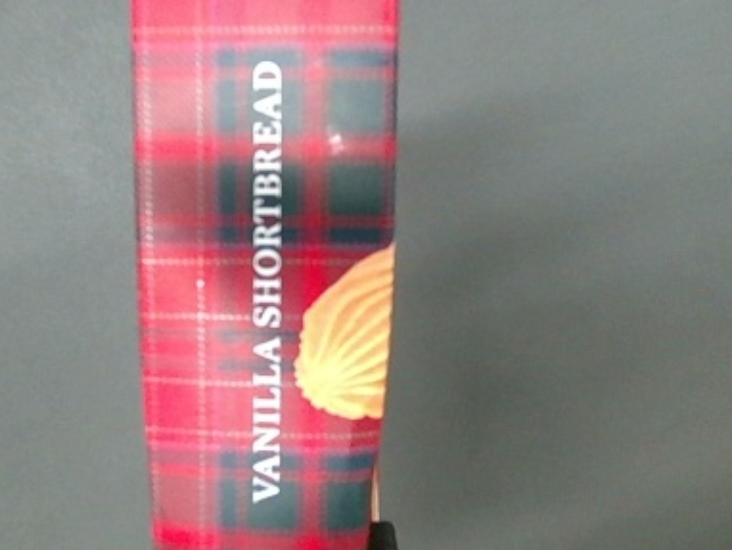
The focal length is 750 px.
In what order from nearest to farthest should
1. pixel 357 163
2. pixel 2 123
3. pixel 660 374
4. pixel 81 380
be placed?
pixel 357 163 → pixel 2 123 → pixel 81 380 → pixel 660 374

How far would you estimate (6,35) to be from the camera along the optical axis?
37.1cm

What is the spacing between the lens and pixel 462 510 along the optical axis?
0.44 m

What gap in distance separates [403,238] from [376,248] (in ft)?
0.97

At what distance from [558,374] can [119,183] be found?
26.8 cm

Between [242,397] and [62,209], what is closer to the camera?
[242,397]

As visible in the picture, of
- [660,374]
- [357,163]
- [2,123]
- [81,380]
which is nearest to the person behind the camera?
[357,163]

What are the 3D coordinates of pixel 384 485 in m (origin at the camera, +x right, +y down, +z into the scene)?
(0.010, 0.125, 0.434)

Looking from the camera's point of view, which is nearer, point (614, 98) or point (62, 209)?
point (62, 209)

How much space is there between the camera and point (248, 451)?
11.9 cm

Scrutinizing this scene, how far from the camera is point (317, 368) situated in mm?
118

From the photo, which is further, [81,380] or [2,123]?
[81,380]

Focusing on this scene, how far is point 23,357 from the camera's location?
1.306ft

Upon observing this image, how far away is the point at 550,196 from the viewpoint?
16.46 inches

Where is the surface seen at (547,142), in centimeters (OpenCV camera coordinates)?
(9.8, -7.1, 41.3)

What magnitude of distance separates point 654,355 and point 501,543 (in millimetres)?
144

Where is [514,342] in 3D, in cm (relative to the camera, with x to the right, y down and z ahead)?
(8.5, 3.9, 43.1)

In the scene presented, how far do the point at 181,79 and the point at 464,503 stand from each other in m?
0.38

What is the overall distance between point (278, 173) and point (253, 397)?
36 mm

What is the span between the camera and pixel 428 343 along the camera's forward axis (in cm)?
42.5

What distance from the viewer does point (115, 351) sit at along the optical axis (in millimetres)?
403

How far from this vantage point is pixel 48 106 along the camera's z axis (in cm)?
37.9

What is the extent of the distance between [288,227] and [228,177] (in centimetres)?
1.2
